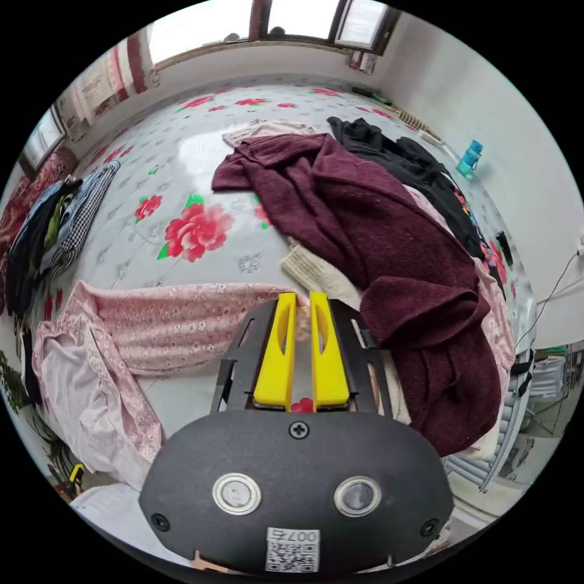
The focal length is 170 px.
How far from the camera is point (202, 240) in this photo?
0.24 m

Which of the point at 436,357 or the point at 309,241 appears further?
the point at 309,241

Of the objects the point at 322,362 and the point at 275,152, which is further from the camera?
the point at 275,152

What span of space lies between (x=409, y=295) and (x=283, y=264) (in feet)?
0.53

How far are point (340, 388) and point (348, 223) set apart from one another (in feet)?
0.70

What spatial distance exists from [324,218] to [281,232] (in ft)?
0.23

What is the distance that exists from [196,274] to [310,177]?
0.23m

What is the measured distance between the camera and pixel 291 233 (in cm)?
23.4

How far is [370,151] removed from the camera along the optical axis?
249mm

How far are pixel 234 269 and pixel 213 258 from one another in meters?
0.04

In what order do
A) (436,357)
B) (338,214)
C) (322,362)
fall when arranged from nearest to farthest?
1. (322,362)
2. (436,357)
3. (338,214)

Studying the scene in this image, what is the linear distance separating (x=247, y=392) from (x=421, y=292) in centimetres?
18.2

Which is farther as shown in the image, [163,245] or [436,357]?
[163,245]

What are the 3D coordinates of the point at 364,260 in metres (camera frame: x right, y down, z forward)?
(0.091, -0.048, 0.203)

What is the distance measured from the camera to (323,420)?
0.05 m

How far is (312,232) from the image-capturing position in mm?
226

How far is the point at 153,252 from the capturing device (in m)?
0.23

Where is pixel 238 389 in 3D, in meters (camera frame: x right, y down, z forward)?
(-0.022, 0.037, 0.062)

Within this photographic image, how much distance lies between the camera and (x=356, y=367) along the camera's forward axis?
6.8 centimetres

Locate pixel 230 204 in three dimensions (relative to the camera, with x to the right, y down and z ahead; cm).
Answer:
(-10.6, -16.2, 25.9)

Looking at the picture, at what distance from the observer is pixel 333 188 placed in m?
0.21

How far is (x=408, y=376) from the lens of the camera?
168 millimetres

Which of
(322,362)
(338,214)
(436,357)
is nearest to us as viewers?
(322,362)
